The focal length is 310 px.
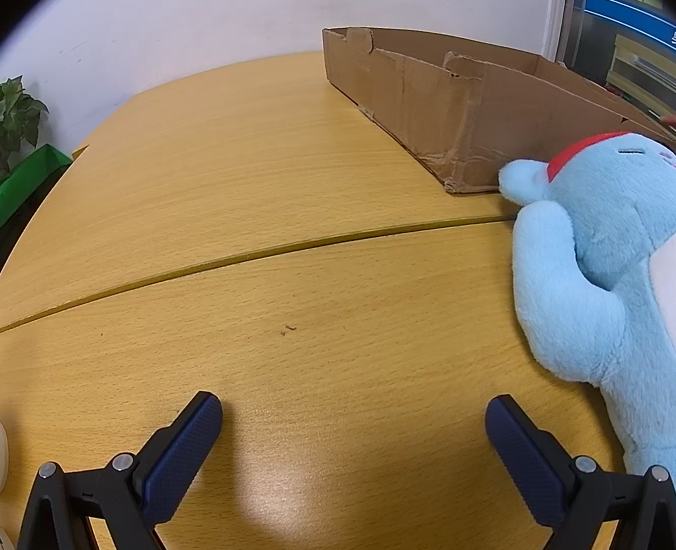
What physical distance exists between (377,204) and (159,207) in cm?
16.4

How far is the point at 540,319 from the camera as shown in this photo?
105 millimetres

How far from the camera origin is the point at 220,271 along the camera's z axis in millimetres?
163

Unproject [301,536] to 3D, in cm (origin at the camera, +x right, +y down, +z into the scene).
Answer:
(-1.4, 8.8, 8.0)

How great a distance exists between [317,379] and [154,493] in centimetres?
7.8

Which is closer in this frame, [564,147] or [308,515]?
[308,515]

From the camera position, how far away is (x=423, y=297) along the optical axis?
148 mm

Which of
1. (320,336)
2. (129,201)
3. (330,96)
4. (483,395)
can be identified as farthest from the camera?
(330,96)

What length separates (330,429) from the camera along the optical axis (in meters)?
0.107

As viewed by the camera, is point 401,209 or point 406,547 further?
point 401,209

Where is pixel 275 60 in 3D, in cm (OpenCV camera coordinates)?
(-15.1, -50.5, 60.4)

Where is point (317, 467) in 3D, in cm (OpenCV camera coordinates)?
(-0.8, 6.8, 9.7)

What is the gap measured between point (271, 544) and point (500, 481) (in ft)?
0.285

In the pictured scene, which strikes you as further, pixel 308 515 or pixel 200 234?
pixel 200 234

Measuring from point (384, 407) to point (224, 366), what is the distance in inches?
2.73

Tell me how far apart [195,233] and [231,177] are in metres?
0.066

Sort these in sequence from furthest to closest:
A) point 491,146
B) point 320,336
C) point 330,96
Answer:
point 330,96 → point 491,146 → point 320,336

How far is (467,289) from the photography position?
15.0 centimetres

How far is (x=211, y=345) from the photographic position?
13.3 centimetres

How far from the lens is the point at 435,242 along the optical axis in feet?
0.570

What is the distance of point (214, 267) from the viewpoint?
165 mm

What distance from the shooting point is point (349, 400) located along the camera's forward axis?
4.52 inches

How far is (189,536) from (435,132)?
0.247 m
